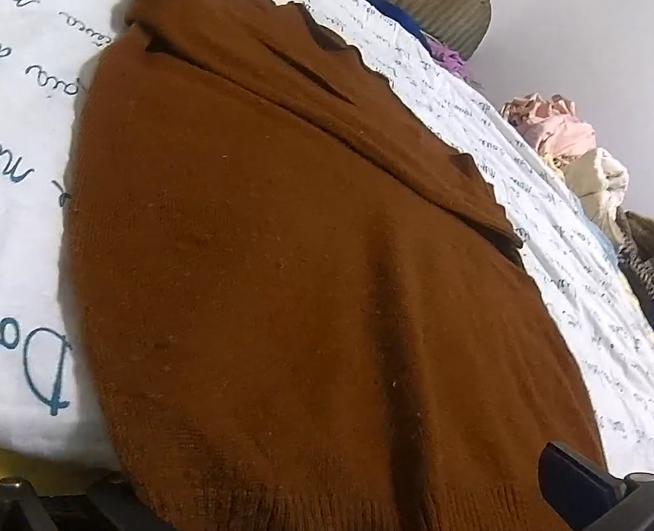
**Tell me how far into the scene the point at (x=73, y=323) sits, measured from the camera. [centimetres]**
About 12.8 centimetres.

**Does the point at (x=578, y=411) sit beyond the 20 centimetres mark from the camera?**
yep

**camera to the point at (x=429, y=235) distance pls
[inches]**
Close to 13.7 inches.

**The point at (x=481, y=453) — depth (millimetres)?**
Somewhere near 215 millimetres.

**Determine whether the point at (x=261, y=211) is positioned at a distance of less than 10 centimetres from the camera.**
nope

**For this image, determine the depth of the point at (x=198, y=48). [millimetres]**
It's about 279 millimetres away.

